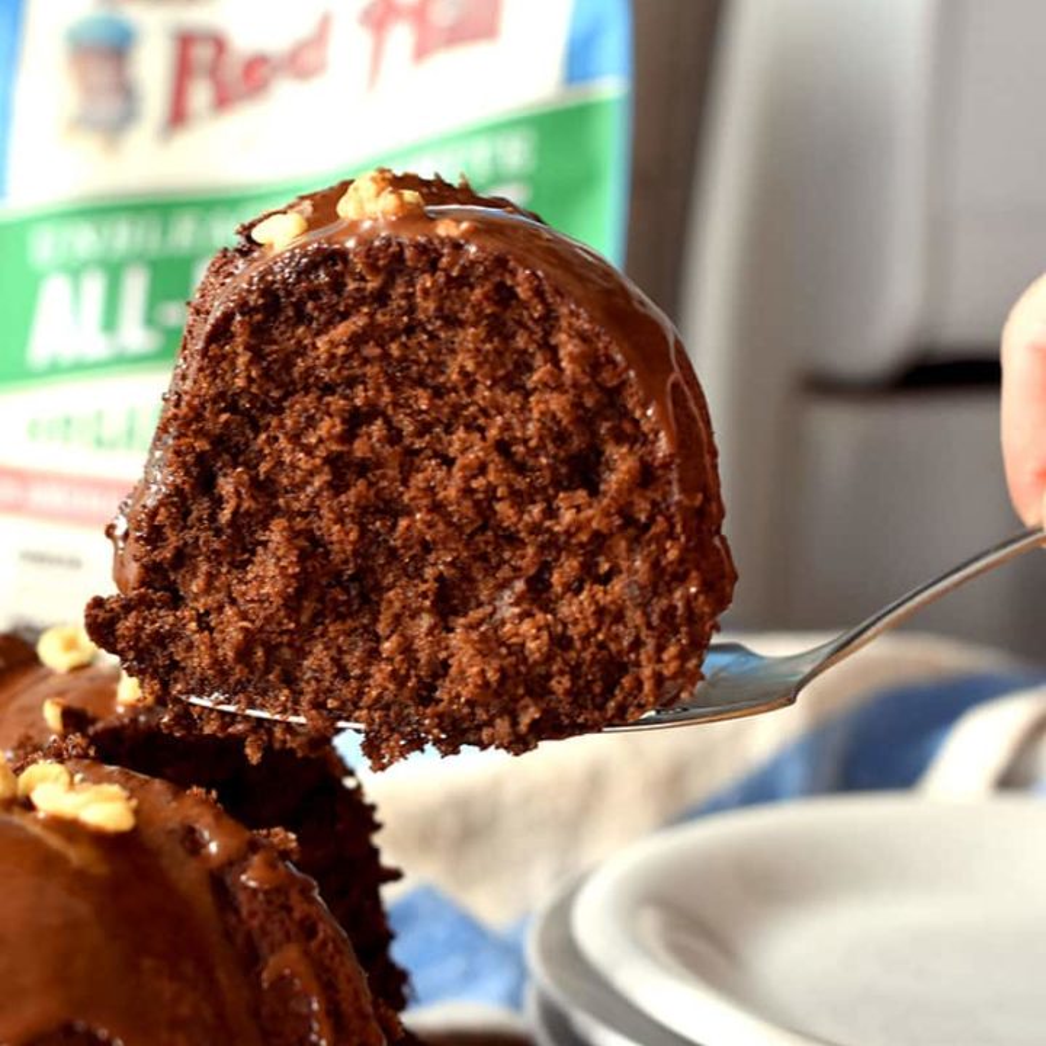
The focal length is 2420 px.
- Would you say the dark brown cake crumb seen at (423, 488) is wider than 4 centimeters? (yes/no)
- Yes
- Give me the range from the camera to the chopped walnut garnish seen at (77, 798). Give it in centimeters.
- Depth: 30.6 centimeters.
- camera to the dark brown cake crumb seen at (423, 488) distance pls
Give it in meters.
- The camera is 0.328 meters from the dark brown cake crumb seen at (423, 488).
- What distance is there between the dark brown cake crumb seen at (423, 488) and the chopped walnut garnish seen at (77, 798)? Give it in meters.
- That's roughly 0.062 meters.
